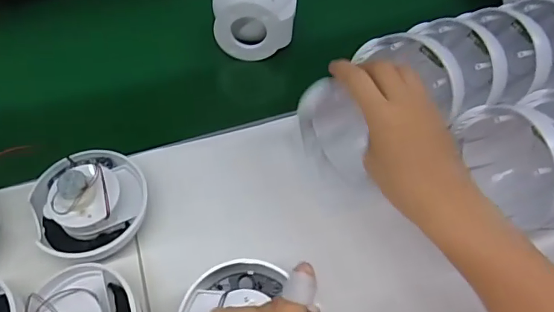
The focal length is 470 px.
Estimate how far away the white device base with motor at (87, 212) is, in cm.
42.8
